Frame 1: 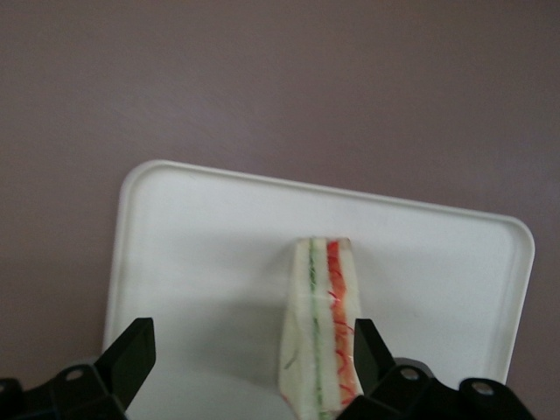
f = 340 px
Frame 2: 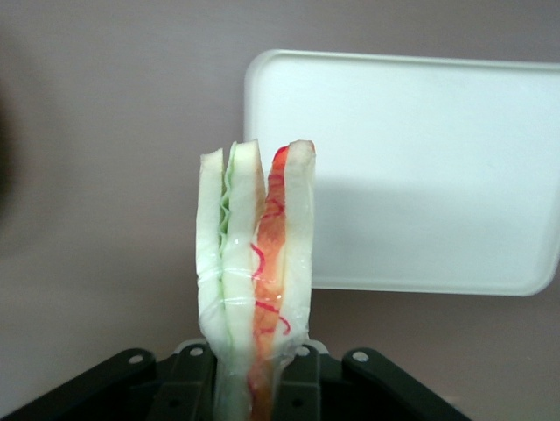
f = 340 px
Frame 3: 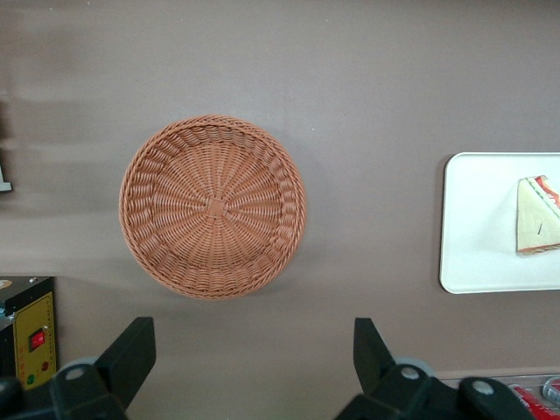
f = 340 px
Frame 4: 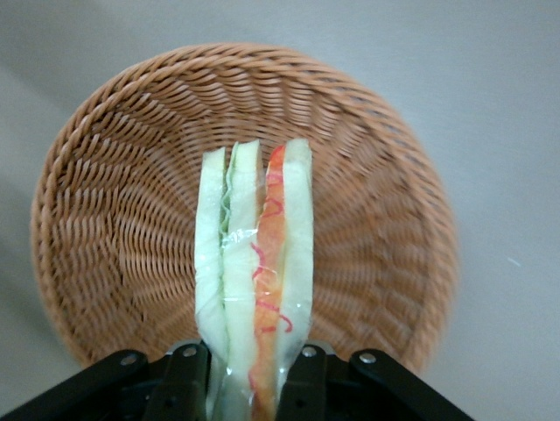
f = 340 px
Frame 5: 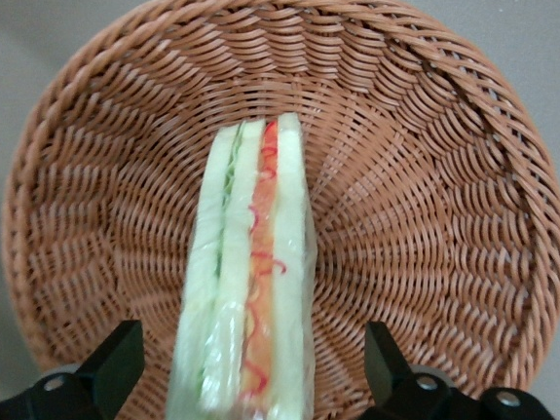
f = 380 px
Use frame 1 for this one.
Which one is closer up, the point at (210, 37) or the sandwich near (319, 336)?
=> The sandwich near (319, 336) is nearer.
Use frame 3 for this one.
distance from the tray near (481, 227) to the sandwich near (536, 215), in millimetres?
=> Approximately 106 mm.
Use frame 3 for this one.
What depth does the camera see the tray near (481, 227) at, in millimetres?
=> The tray near (481, 227) sits about 639 mm away.
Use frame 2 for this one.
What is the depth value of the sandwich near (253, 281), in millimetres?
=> About 116 mm.
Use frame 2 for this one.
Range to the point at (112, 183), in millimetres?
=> Approximately 393 mm.
